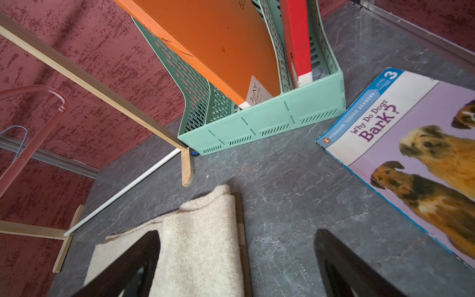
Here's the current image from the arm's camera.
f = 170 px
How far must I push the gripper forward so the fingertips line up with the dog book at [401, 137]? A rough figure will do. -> 6 in
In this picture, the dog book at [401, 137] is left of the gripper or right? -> right
